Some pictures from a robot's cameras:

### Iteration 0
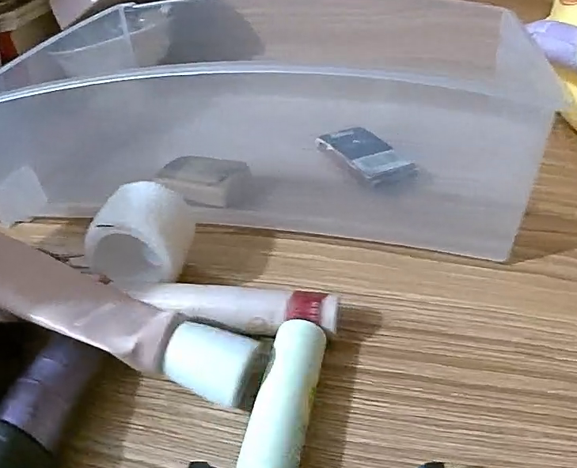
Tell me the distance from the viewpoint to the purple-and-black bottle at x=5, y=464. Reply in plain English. The camera is 4.1 inches from the purple-and-black bottle at x=5, y=464.
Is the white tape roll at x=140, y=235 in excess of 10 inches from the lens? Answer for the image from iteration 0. No.

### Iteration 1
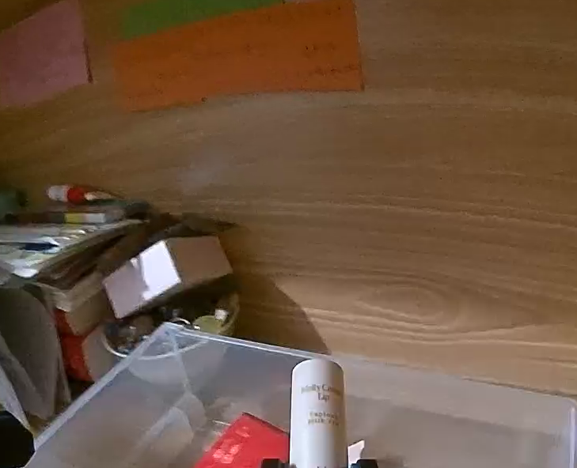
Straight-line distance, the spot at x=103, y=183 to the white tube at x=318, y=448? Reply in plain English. About 15.2 inches apart.

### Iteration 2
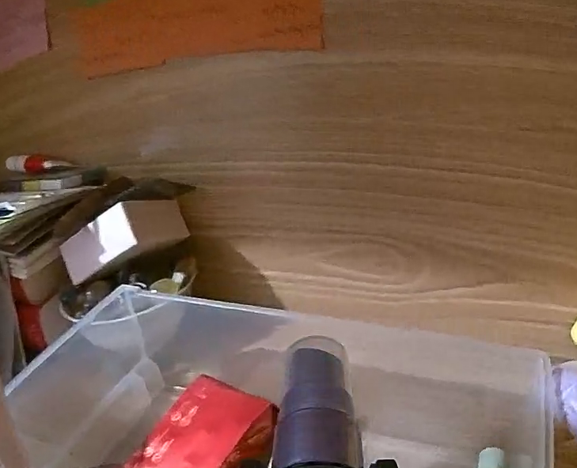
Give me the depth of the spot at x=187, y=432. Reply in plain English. Estimated at 9.9 inches.
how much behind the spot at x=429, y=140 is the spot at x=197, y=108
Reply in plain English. 2.0 inches more distance.
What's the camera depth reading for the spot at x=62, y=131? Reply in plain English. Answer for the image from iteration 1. The camera is 17.3 inches from the spot at x=62, y=131.

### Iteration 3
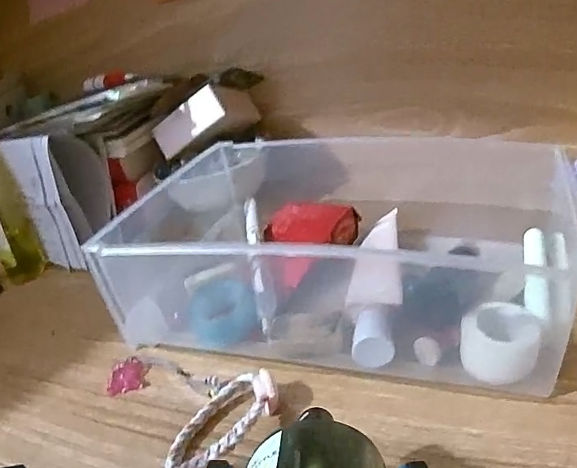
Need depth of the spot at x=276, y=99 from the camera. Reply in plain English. 18.3 inches.
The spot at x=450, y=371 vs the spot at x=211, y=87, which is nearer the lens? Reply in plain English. Should be the spot at x=450, y=371.
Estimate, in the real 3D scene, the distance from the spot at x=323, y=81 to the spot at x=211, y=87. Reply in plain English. The distance is about 4.0 inches.
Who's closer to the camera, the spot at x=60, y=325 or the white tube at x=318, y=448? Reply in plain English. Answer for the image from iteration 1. The white tube at x=318, y=448 is closest.
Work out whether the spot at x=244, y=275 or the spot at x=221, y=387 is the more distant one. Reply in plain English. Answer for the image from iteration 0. I'd go with the spot at x=244, y=275.
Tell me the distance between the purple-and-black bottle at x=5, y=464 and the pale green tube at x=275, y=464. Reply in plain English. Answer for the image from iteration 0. Around 2.9 inches, point to point.
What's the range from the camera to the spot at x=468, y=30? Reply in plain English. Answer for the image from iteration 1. I'd say 10.5 inches.
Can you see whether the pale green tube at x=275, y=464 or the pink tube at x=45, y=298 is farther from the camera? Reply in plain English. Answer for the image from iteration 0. The pink tube is further away.
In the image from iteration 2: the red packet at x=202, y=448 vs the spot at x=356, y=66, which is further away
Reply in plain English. The more distant is the spot at x=356, y=66.
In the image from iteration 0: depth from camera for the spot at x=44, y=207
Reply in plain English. Estimated at 9.1 inches.
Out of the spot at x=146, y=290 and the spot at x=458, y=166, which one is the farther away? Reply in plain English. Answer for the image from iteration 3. The spot at x=458, y=166 is deeper.
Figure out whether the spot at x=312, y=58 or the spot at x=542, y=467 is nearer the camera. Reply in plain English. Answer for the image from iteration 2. The spot at x=542, y=467 is the nearer one.
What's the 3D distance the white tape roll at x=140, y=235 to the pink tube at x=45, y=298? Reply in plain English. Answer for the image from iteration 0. roughly 1.5 inches
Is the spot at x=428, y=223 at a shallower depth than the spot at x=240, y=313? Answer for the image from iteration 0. No.
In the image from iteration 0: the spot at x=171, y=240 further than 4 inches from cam Yes.
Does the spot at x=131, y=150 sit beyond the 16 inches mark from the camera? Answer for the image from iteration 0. No.
